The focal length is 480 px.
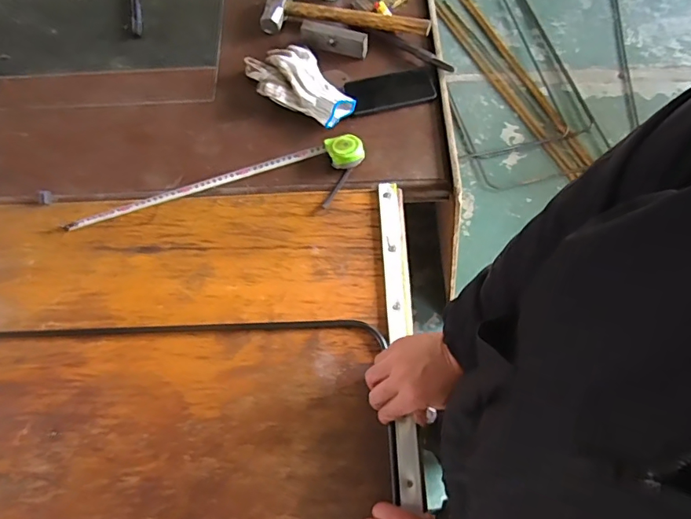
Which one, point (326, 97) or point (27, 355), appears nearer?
point (27, 355)

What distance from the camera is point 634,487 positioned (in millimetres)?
205

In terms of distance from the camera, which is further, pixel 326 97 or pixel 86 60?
pixel 86 60

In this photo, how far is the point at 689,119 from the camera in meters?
0.306

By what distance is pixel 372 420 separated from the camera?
0.657 m

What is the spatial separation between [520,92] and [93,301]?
5.367 feet

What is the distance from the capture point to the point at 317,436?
645mm

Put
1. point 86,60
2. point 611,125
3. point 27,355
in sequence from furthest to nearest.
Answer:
point 611,125 → point 86,60 → point 27,355

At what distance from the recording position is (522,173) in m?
1.644

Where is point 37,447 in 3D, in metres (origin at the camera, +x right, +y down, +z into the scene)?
(-0.418, 0.255, 0.651)

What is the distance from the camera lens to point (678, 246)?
0.220 metres

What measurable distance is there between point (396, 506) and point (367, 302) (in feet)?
0.897

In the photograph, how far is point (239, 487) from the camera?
625 millimetres

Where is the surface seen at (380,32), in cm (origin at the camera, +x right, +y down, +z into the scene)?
(6.5, -41.9, 88.7)

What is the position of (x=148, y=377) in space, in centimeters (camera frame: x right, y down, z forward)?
(-28.0, 16.7, 68.0)

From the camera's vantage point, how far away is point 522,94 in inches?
70.25

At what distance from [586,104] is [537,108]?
0.183m

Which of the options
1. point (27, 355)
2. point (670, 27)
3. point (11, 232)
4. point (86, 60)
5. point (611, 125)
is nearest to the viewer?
point (27, 355)

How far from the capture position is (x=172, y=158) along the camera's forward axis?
81.4 centimetres

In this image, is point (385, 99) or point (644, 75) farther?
point (644, 75)

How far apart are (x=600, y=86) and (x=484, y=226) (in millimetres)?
753

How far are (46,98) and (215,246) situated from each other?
0.458 metres

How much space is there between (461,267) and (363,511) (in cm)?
99.1
